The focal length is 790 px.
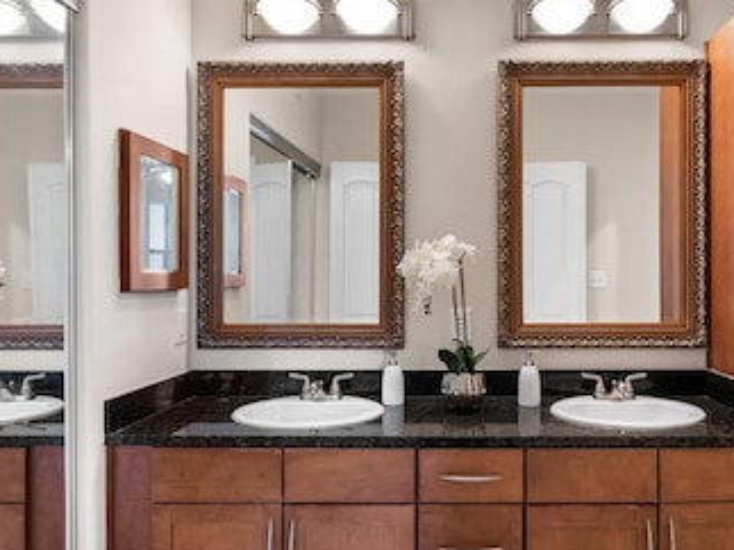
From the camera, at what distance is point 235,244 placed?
289 cm

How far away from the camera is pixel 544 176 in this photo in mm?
2752

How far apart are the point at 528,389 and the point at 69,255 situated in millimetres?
1465

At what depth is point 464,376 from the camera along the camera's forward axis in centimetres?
256

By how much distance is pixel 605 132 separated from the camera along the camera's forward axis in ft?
9.00

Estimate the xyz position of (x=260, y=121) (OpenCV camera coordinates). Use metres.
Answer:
(-0.38, -0.55, 2.91)

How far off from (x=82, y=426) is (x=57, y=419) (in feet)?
0.37

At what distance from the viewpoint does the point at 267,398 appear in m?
2.87

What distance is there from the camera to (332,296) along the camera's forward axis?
9.37ft

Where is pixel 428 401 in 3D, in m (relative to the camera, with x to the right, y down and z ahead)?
(0.22, 0.44, 2.77)

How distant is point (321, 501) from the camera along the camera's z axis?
2.25m

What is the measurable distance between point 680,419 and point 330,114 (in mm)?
1583

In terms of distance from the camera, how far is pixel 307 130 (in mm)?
2898

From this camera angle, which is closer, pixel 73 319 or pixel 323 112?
pixel 73 319

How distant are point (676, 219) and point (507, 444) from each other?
1080mm

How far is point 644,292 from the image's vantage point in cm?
273

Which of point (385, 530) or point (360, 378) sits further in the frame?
point (360, 378)

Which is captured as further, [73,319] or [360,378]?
[360,378]

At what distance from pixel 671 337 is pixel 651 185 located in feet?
1.79

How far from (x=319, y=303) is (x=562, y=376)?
35.5 inches

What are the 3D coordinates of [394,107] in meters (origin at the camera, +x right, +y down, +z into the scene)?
(0.10, -0.59, 2.81)
